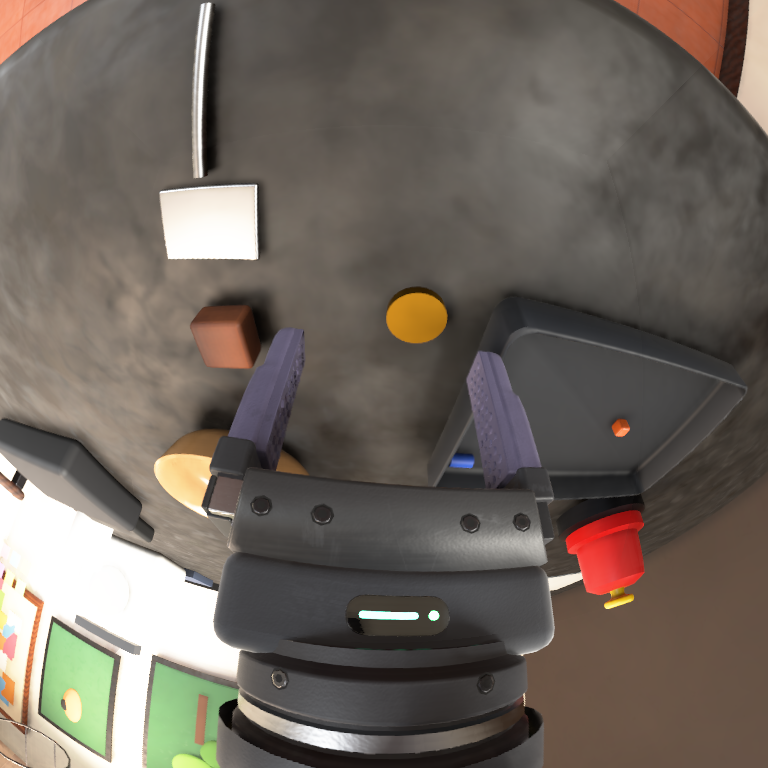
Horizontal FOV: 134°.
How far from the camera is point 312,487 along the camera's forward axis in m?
0.067

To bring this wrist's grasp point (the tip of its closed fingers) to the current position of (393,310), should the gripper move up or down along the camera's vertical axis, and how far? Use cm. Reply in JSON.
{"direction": "up", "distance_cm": 2.2}

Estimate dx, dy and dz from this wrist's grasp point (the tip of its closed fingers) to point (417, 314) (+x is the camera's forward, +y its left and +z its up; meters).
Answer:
(0.017, -0.013, 0.020)

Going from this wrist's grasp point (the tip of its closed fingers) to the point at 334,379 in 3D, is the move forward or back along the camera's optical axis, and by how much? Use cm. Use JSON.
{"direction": "forward", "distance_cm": 5.7}

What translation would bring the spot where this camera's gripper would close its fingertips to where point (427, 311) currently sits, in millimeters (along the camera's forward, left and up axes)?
(16, -17, 21)

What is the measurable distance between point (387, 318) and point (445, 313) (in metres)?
0.027

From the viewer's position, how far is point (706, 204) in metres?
0.089

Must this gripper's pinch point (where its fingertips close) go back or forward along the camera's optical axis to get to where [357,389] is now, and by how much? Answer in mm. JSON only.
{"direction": "forward", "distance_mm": 62}

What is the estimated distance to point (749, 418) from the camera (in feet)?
0.679

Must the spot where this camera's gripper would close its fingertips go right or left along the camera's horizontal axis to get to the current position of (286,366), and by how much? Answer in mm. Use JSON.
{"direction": "left", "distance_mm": 35}

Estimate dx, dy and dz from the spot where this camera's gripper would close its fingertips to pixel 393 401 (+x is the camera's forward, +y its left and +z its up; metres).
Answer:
(0.069, -0.003, -0.022)

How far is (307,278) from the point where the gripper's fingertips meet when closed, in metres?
0.053

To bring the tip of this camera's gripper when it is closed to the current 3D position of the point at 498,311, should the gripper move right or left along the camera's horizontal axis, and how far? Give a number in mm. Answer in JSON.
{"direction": "right", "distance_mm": 47}

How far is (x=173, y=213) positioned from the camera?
111 millimetres

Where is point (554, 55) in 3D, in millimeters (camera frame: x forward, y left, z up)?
(64, -62, 119)

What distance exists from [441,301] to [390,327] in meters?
0.027

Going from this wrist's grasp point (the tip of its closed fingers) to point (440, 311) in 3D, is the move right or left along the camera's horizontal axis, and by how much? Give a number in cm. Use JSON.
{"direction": "right", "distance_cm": 2.3}

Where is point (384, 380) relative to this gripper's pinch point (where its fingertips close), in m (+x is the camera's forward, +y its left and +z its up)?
(0.056, 0.002, -0.010)

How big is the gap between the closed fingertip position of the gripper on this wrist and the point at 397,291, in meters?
0.034

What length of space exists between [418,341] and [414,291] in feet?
0.089
